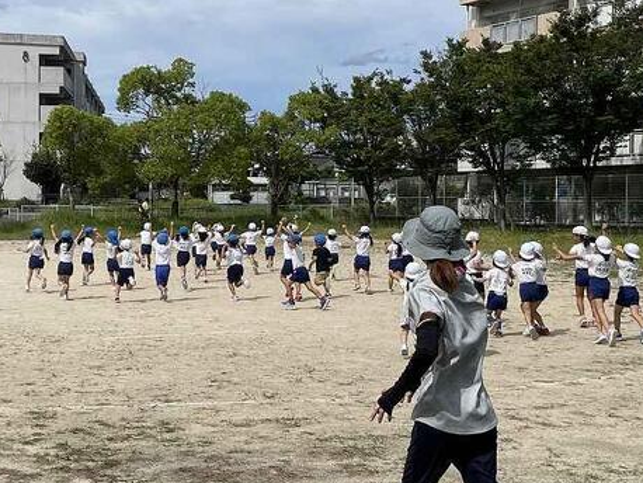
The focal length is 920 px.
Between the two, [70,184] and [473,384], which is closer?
[473,384]

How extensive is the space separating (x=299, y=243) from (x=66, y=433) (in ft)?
38.9

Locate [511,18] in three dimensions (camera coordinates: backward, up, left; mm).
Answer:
(-39753, 9584, -8181)

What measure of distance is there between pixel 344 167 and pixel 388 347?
1186 inches

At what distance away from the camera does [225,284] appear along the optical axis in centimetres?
2275

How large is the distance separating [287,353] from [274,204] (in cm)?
3341

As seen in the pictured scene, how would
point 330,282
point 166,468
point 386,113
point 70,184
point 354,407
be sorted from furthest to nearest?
point 70,184 > point 386,113 > point 330,282 > point 354,407 > point 166,468

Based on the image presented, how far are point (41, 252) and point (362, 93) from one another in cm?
2422

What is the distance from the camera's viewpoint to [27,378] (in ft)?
33.3

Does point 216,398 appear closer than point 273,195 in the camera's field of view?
Yes

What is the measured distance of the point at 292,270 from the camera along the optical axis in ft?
59.4

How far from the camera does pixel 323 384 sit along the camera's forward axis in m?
10.2

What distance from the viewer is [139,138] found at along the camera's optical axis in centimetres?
4043

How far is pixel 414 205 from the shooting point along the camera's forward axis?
4466cm

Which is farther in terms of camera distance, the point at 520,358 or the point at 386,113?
the point at 386,113

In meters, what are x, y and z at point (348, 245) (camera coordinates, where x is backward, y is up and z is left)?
(-35.28, -0.13, -1.04)

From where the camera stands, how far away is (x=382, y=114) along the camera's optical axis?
40.5 metres

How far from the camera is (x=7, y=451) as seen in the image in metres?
7.01

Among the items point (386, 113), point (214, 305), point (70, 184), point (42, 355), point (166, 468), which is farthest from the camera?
point (70, 184)

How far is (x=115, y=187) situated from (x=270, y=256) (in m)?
20.1

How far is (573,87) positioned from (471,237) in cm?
1800

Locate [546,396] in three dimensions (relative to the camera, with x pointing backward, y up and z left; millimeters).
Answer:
(-9630, -1599, -2321)

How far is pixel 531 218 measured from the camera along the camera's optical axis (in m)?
38.1
